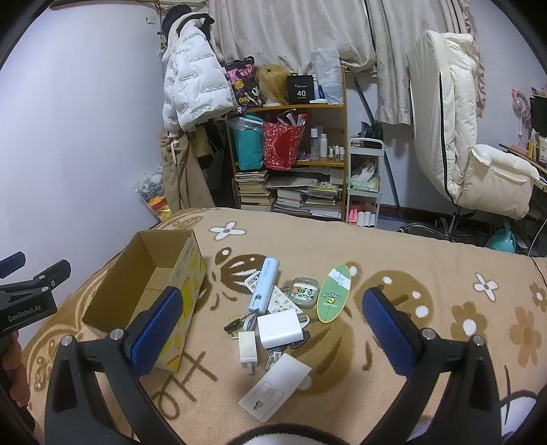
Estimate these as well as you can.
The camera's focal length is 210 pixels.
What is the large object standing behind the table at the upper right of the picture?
It is a cream padded chair.
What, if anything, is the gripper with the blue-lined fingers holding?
The gripper is not holding anything.
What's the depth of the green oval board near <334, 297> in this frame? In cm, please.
From where the picture was taken, the green oval board near <334, 297> is about 36.2 cm away.
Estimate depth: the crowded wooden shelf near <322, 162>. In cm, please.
The picture puts the crowded wooden shelf near <322, 162> at a depth of 111.8 cm.
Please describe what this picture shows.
The picture shows an open gripper in front of a flower-patterned surface bearing an open cardboard box and several small items, with a cluttered shelf, hanging clothes and a cream padded chair in the background.
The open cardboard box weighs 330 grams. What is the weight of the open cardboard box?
330 grams
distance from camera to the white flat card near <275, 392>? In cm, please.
As far as I can tell, the white flat card near <275, 392> is 22.4 cm from the camera.
